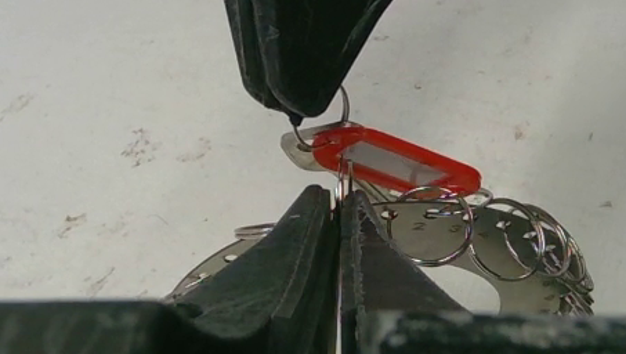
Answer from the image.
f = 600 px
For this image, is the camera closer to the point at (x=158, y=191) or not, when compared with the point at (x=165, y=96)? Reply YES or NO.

YES.

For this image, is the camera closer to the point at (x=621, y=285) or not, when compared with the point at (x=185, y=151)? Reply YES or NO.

YES.

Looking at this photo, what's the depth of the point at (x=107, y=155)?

The depth is 44.4 cm.

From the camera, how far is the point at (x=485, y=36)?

Estimated at 42.9 cm.

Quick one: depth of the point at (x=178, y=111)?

Roughly 45.7 cm from the viewpoint.

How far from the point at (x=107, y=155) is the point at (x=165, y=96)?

approx 6.5 cm

